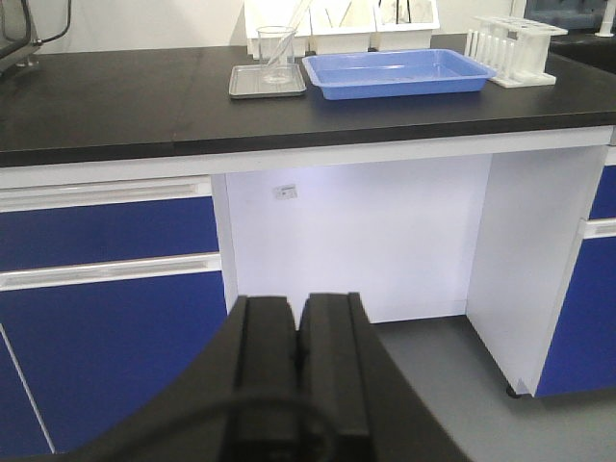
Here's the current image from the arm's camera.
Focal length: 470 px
From the surface at [444, 301], how far is the surface at [395, 146] (millimeters)? No need to be exact. Number only. 789
Looking at this photo, what's the depth of the surface at [202, 318] (millimeters)? No need to be exact. Number only. 862
need distance the surface at [197, 28] to the surface at [343, 57]
I need it in millimeters. No need to be exact. Number only. 502
Measure how far the surface at [316, 51] and the surface at [202, 318] are from each other. I need it in millimeters. No need to be exact. Number only. 701
Which is the more faraway one, the surface at [444, 301] or the surface at [343, 57]? surface at [444, 301]
how far behind the surface at [395, 146], depth-wise, is the surface at [316, 51] (millimeters)? No need to be exact. Number only. 434
